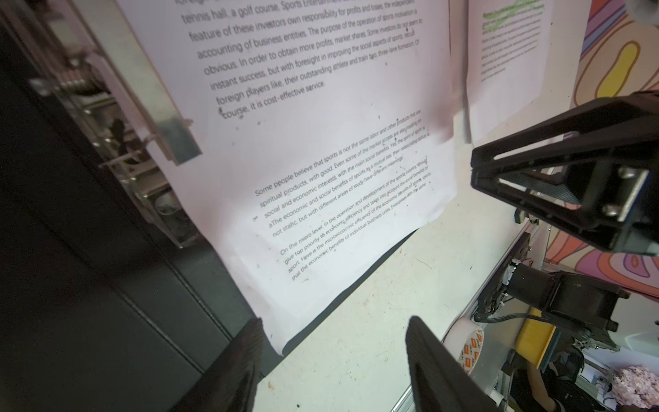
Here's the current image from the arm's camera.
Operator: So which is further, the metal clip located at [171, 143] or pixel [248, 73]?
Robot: pixel [248, 73]
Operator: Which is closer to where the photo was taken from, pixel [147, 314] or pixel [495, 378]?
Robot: pixel [147, 314]
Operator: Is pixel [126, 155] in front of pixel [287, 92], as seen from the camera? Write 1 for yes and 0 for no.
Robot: 1
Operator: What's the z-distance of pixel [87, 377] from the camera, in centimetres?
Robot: 9.9
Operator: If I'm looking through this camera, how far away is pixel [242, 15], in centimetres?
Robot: 9.9
